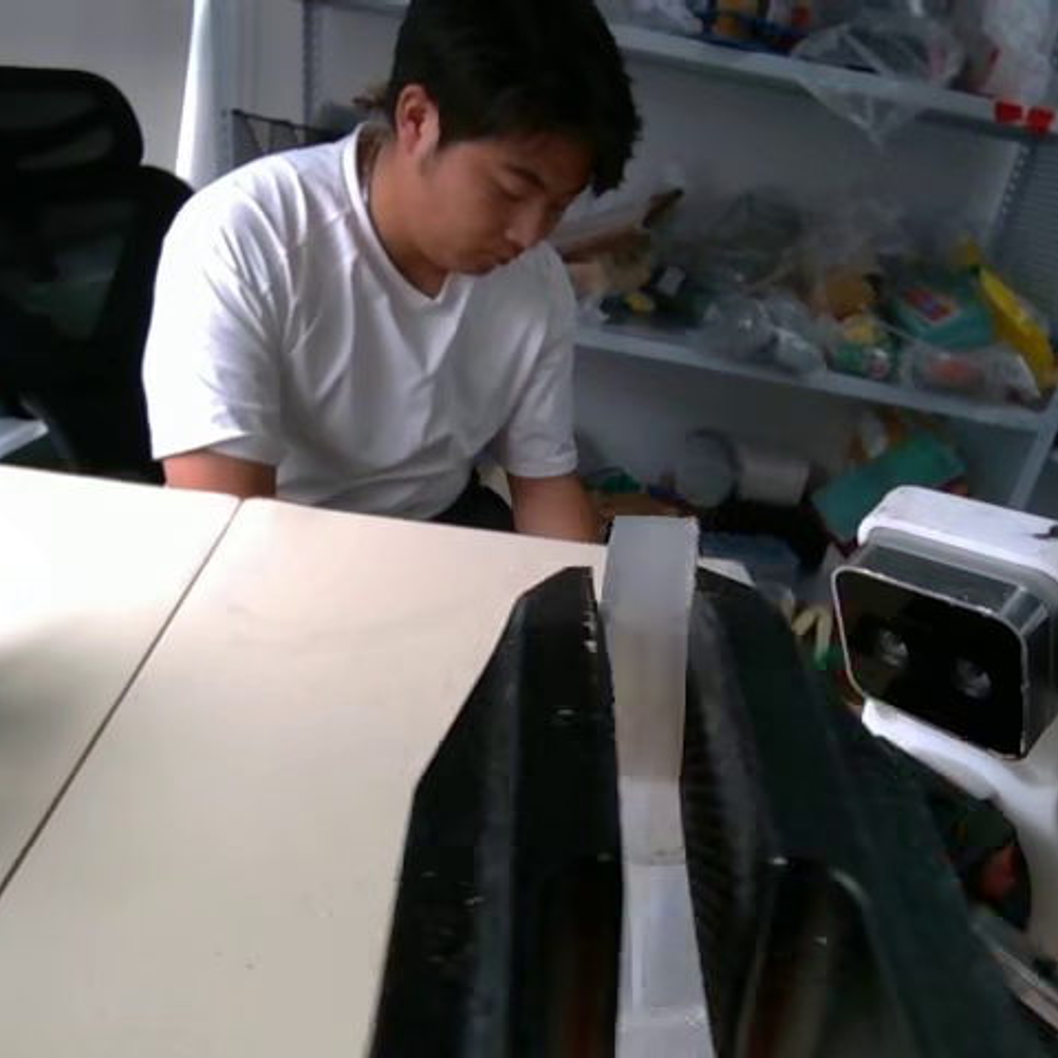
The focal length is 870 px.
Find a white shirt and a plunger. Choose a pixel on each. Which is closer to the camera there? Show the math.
White shirt: pixel (393, 331), depth ~ 87.0 cm
Plunger: pixel (649, 664), depth ~ 8.6 cm
Compare the depths: 8.6 < 87.0
Closer to the camera: plunger
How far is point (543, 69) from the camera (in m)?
0.701
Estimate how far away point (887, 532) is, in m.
0.182
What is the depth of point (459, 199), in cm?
77.4
